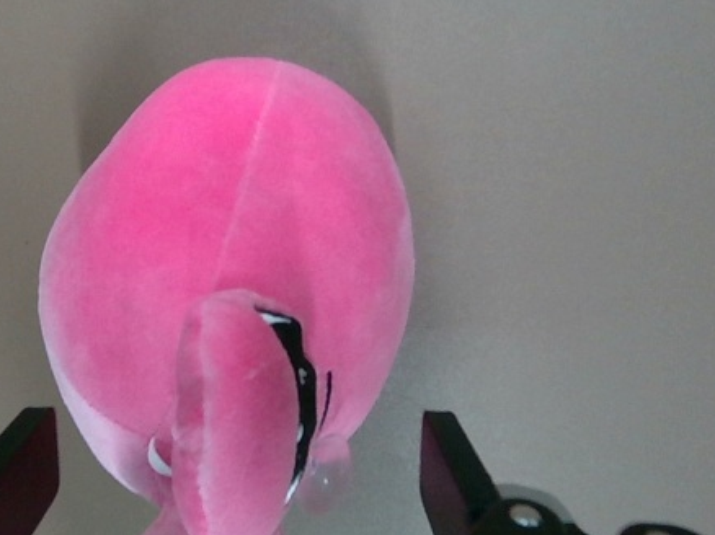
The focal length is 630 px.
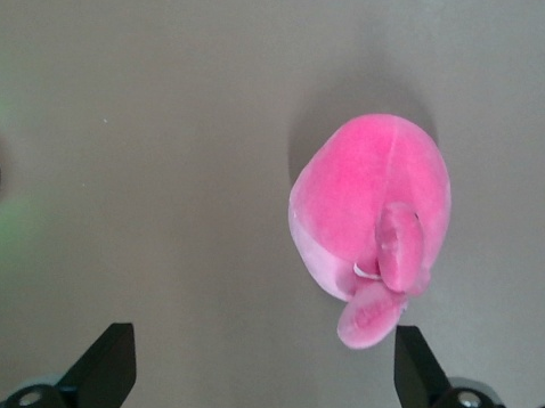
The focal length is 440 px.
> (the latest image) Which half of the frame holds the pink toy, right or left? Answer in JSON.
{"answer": "right"}
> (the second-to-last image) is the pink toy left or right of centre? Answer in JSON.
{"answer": "left"}
